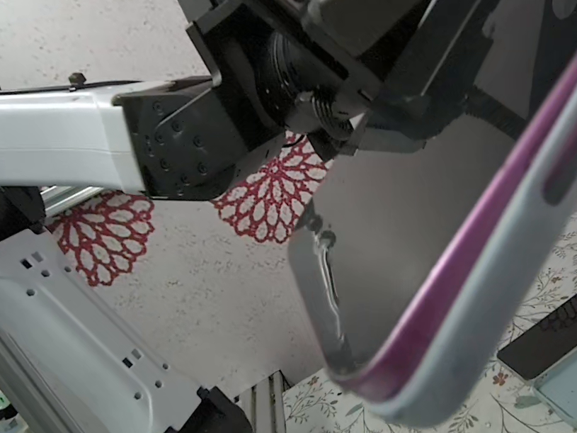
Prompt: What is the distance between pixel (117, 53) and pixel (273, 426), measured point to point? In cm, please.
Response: 50.4 centimetres.

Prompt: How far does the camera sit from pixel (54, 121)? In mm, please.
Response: 332 millimetres.

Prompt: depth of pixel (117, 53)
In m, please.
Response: 0.692 metres.

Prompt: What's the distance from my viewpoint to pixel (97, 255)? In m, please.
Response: 0.735 metres.

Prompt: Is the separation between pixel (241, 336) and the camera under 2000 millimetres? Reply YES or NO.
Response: YES.

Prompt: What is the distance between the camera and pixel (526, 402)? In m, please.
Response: 0.424 metres.

